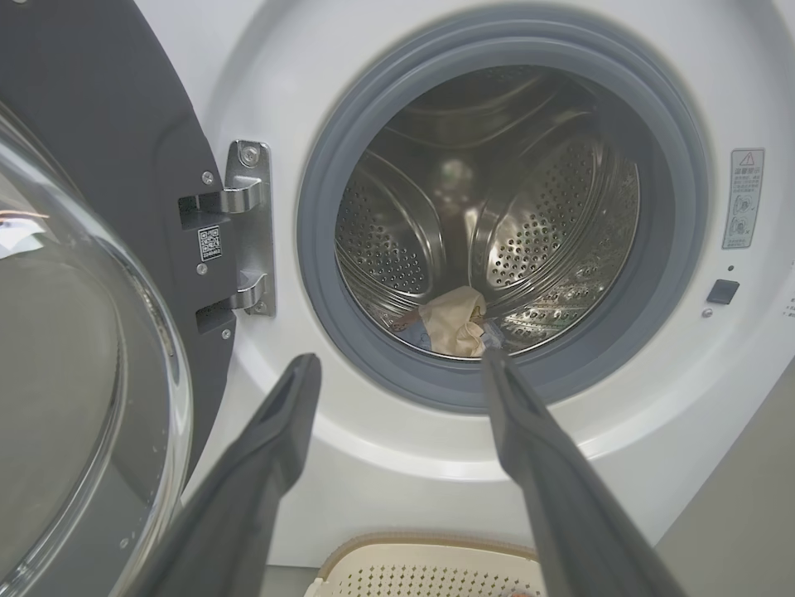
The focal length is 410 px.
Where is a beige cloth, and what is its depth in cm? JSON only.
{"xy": [447, 313], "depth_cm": 55.0}
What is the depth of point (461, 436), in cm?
41.8
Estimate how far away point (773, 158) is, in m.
0.299
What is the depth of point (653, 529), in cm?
46.7
